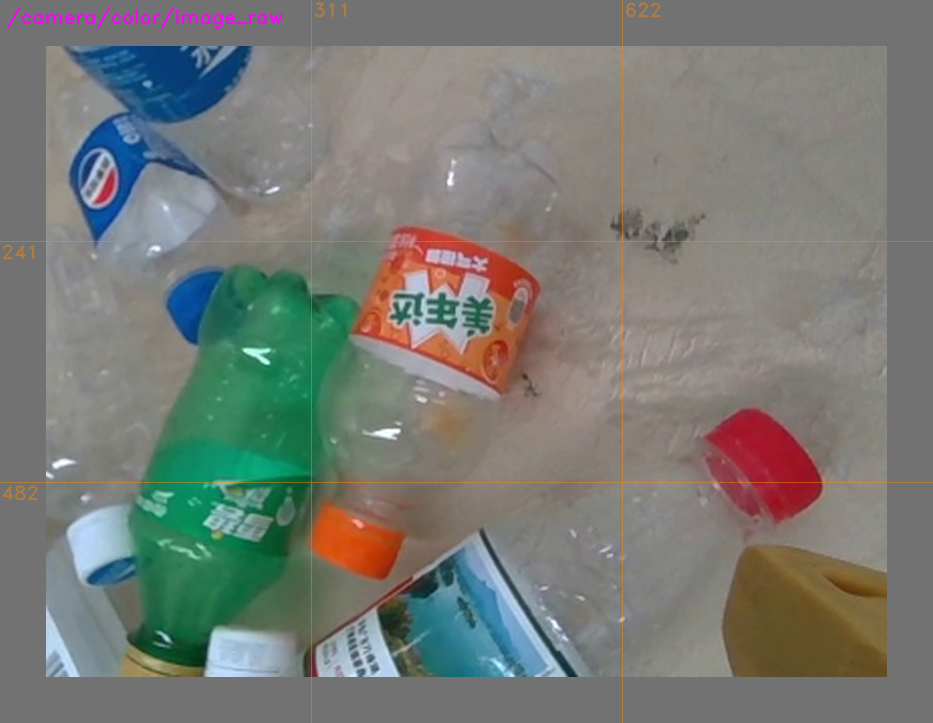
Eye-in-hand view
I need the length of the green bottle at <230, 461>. The object referred to as the green bottle at <230, 461> is roughly 143 mm long.
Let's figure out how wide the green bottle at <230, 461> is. The span of the green bottle at <230, 461> from edge to edge is 58 mm.
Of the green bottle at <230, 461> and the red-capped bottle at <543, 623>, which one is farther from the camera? When the red-capped bottle at <543, 623> and the green bottle at <230, 461> are compared by camera distance, the farther is the green bottle.
